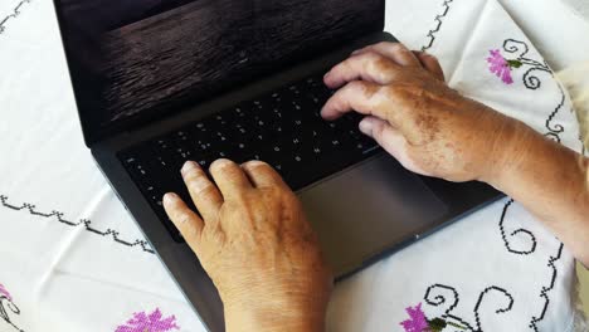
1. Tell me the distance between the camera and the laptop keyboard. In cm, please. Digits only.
98.3
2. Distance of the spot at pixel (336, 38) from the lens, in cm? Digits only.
106.6
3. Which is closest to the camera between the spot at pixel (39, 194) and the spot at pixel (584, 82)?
spot at pixel (39, 194)
